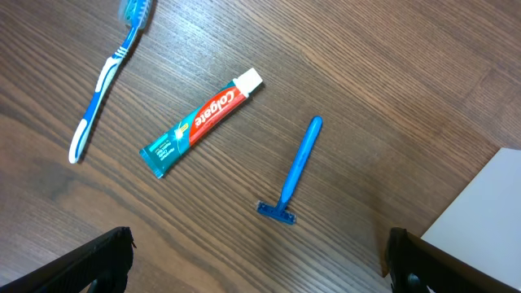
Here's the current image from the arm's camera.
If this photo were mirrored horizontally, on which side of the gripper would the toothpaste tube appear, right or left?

right

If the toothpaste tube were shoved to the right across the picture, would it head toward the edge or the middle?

the middle

